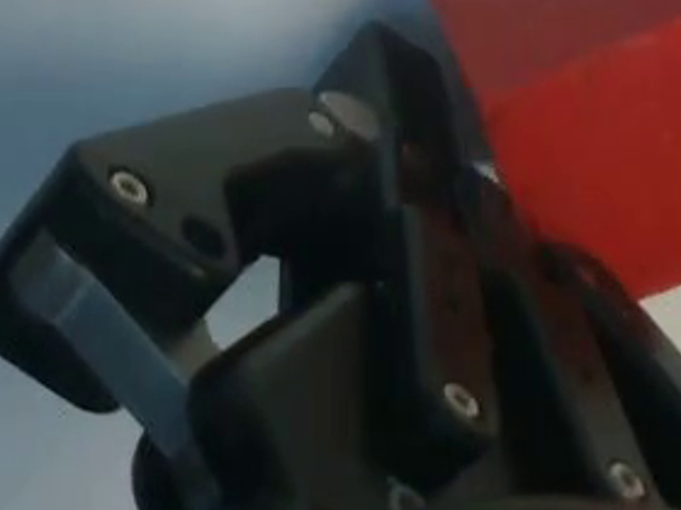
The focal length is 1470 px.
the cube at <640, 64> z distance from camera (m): 0.207
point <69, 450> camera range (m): 0.318
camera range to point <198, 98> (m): 0.266
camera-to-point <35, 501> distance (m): 0.327
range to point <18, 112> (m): 0.262
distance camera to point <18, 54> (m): 0.255
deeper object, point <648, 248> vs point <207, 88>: point <207, 88>
